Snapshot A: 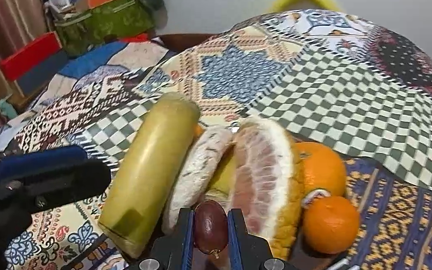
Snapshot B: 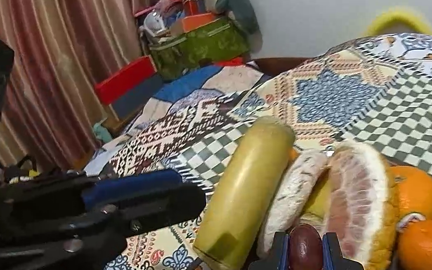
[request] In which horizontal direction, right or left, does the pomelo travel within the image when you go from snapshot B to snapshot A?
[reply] left
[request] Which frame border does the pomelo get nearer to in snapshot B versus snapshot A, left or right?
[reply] right
